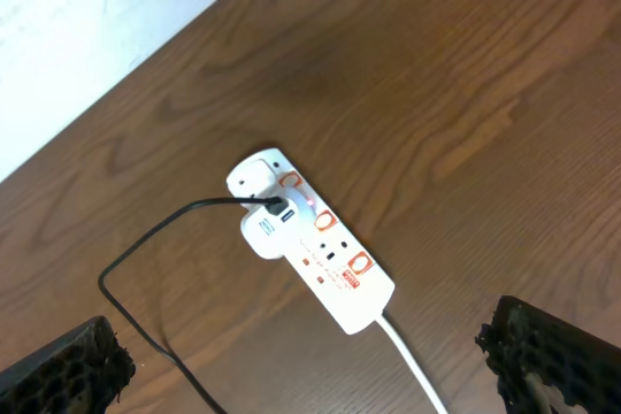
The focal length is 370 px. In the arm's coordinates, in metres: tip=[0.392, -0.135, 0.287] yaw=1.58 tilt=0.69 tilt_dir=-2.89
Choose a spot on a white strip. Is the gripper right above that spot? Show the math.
White strip: pixel (313, 247)
Where the gripper would land: (348, 308)
Offset right in the image ≈ -0.033 m
Offset up in the image ≈ 0.058 m
Image right, in the arm's axes = (cos(yaw), sin(yaw)) = (cos(1.58), sin(1.58)) = (-0.009, 1.000)
Image up, in the arm's axes = (-sin(yaw), cos(yaw)) = (-1.000, -0.009)
Move = offset right * image right + offset up * image up = -0.033 * (-0.009, 1.000) + 0.058 * (-1.000, -0.009) = (-0.058, -0.034) m
Target = tip + move = (0.392, -0.135) + (-0.058, -0.034) = (0.334, -0.169) m
Length of the move = sqrt((-0.058)^2 + (-0.034)^2) = 0.067 m
Lined up (within 0.02 m)? 0.067 >= 0.02, so no
